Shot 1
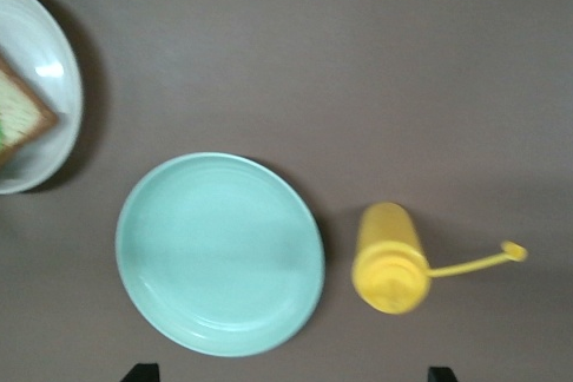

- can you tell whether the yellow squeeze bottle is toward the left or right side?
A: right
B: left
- A
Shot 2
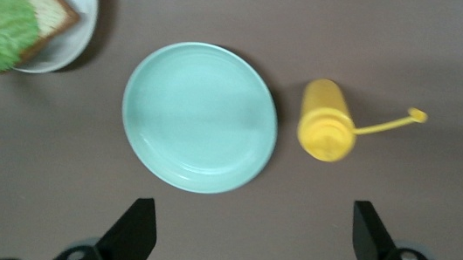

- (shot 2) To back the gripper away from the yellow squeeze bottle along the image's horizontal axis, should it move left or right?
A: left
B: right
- A
